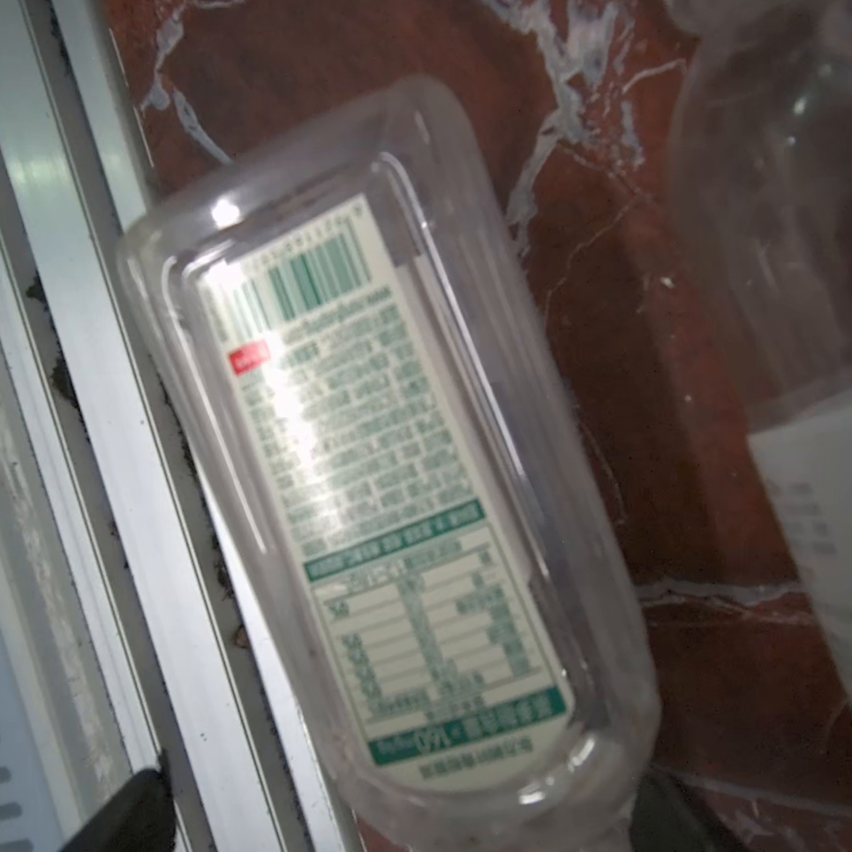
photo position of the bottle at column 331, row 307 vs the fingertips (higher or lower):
higher
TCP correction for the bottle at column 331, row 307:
0.009 metres left, then 0.064 metres up
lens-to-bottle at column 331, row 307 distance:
0.095 metres
